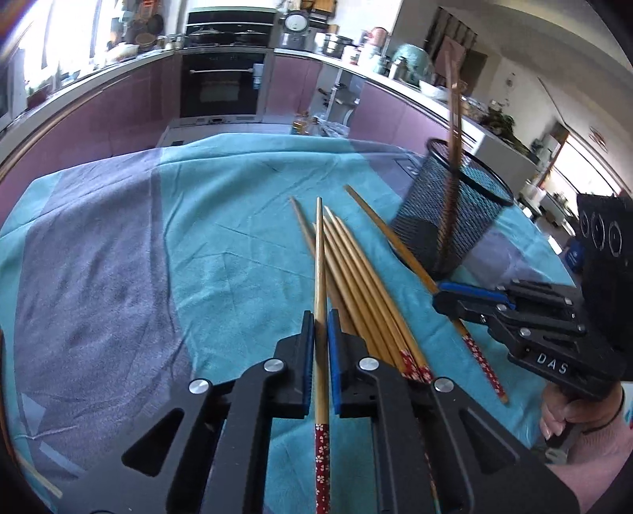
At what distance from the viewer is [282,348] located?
0.09 meters

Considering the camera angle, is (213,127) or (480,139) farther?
(213,127)

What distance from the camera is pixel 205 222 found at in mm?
179

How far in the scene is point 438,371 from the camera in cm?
14.3

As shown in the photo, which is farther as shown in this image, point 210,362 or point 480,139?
point 480,139

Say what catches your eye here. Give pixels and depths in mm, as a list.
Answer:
- single chopstick (319, 253): 175 mm
- loose chopsticks (356, 285): 171 mm

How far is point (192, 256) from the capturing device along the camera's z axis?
15.7 centimetres

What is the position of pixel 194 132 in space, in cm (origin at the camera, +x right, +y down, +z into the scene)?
(-109.9, -109.7, 175.2)

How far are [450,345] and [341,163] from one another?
0.771 feet

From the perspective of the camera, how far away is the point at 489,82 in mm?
2628

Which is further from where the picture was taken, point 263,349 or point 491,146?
point 491,146

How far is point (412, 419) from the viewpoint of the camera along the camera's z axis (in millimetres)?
52

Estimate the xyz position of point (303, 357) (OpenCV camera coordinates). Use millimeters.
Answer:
(-6, 38, 86)

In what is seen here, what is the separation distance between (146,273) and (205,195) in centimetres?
8.9

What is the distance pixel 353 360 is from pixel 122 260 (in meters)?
0.17

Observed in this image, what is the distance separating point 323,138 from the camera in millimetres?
308

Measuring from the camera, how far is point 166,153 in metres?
0.23

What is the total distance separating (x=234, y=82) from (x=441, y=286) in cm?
233.9
